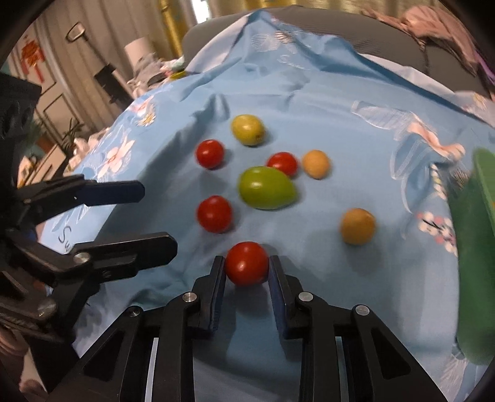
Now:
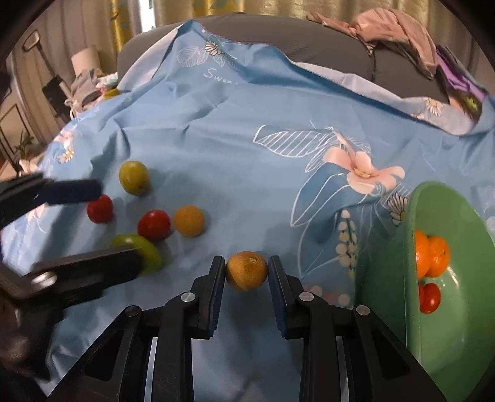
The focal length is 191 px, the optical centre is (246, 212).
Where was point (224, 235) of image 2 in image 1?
[345, 179]
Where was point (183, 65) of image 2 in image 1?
[257, 49]
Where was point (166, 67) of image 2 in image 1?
[240, 51]
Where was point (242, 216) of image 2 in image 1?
[356, 167]
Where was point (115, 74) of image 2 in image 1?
[180, 59]
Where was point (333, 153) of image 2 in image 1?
[414, 126]
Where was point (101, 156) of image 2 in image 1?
[203, 112]
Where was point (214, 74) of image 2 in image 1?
[287, 60]
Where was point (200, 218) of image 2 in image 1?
[329, 160]
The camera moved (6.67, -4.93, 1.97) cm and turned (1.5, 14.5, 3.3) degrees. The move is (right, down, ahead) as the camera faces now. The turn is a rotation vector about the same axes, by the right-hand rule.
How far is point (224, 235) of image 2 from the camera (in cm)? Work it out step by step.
Match in image 1: (345, 179)
Lens distortion: too large to triangulate
Depth by eye ~ 15.8 cm
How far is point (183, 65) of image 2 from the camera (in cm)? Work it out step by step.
Match in image 1: (257, 49)
Lens distortion: too large to triangulate
Depth by eye ~ 34.5 cm
